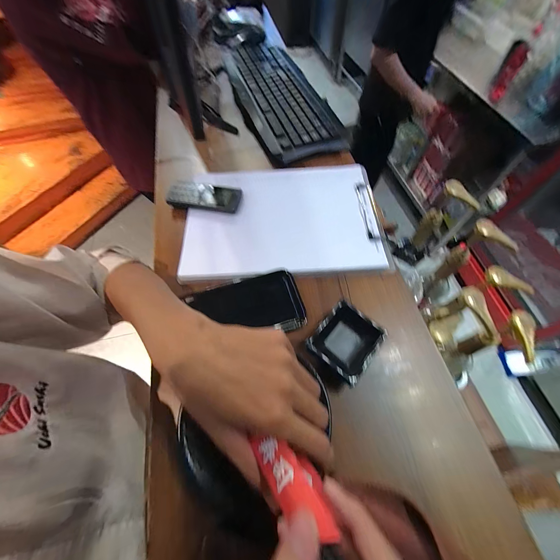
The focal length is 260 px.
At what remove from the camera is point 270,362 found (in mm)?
191

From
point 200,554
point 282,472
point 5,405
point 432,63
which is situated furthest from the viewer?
point 432,63

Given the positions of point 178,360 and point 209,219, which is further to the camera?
point 209,219

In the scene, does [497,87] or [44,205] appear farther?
[44,205]

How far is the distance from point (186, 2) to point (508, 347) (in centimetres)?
194.8

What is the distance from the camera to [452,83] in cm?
144.6

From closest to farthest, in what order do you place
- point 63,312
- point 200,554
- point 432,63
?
point 200,554
point 63,312
point 432,63

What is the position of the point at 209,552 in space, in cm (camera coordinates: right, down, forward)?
(-6.0, 23.5, 22.1)

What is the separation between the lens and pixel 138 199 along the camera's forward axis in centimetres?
203.6

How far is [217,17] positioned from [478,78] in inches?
56.46

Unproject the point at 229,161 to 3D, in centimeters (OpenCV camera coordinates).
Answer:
(-9.6, -22.3, 48.3)

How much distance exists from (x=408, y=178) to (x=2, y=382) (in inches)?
81.50

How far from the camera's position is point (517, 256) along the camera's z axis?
127.9cm

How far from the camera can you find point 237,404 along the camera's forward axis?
0.567 ft

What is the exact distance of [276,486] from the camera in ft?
0.546

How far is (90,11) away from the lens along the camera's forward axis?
58.1 centimetres

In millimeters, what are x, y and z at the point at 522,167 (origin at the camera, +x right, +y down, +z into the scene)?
(1035, -478, 1094)

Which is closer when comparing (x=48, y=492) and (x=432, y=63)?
(x=48, y=492)

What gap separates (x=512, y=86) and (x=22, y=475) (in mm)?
1761

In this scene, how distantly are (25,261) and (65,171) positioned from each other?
2332 mm

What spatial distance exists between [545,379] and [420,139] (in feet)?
4.951

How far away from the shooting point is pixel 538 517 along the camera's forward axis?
1.206 feet

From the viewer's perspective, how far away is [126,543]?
0.714 ft
